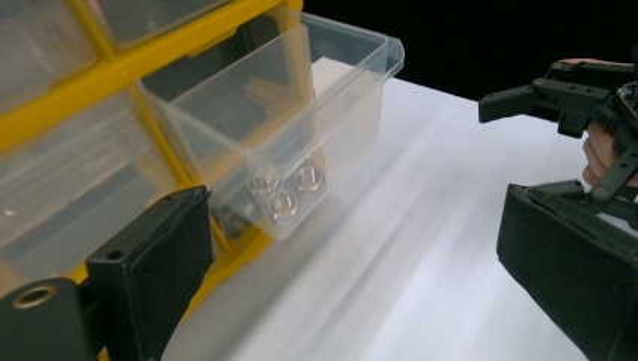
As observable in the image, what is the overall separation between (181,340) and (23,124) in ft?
0.690

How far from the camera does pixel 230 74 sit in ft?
0.647

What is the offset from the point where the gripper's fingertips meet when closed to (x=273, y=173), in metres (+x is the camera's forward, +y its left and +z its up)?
(0.036, 0.031, 0.011)

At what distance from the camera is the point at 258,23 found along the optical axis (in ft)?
0.764

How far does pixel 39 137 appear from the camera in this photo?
0.150 m

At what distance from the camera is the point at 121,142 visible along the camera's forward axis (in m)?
0.186

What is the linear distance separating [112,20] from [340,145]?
0.142 meters

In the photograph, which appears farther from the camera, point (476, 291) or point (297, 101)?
point (476, 291)

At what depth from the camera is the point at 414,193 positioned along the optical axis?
14.07 inches

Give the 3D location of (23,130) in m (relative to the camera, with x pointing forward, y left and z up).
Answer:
(0.143, 0.131, 0.022)

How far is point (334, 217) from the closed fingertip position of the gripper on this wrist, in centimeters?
23.5

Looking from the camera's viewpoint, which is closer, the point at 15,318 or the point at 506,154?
the point at 15,318

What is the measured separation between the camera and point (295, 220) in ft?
0.670

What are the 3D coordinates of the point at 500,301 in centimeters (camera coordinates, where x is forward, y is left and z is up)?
(27.3, -15.2, -10.2)

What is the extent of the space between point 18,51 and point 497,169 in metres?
0.402

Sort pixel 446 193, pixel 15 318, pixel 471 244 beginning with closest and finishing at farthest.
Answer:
pixel 15 318
pixel 471 244
pixel 446 193

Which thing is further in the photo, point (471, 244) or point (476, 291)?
point (471, 244)

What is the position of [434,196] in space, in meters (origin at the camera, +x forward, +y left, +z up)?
(0.352, -0.123, -0.017)

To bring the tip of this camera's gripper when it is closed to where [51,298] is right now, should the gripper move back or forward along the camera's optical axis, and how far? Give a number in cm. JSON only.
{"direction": "back", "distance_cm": 5.8}

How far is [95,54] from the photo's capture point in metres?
0.159

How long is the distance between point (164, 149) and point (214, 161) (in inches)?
2.16

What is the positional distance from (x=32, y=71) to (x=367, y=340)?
27.2cm

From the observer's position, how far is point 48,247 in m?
0.179

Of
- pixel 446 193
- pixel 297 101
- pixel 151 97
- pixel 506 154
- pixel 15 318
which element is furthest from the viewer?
pixel 506 154

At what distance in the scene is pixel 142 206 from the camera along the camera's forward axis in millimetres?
214

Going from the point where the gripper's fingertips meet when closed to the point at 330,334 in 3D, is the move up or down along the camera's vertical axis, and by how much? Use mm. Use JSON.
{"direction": "down", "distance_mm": 120}

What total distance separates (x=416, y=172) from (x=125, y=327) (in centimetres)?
35.2
